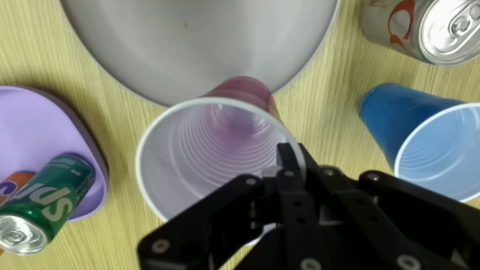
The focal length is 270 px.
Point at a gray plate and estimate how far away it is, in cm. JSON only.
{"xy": [195, 41], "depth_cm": 28.6}
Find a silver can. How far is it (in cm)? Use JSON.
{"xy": [420, 30], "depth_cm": 19.0}
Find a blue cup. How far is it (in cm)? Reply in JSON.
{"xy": [405, 124], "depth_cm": 22.3}
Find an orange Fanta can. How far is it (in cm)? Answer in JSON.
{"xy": [17, 181], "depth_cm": 33.2}
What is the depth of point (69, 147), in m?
0.342
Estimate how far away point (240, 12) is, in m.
0.273
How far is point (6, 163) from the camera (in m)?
0.356
